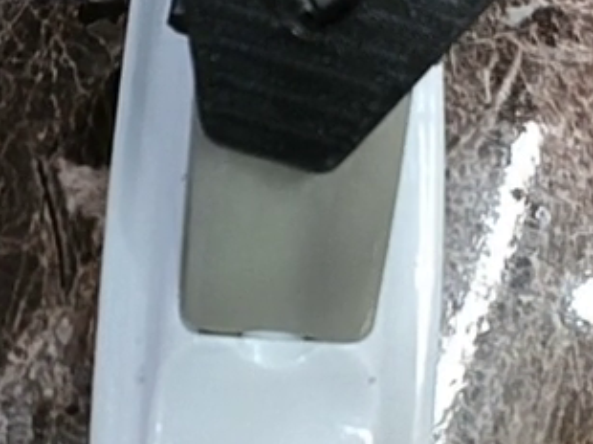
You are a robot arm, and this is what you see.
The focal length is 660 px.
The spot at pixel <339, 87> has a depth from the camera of 6.3 cm.
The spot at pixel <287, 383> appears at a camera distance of 8.2 cm.
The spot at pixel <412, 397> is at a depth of 8.7 cm.
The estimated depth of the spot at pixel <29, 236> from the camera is 10.2 cm.
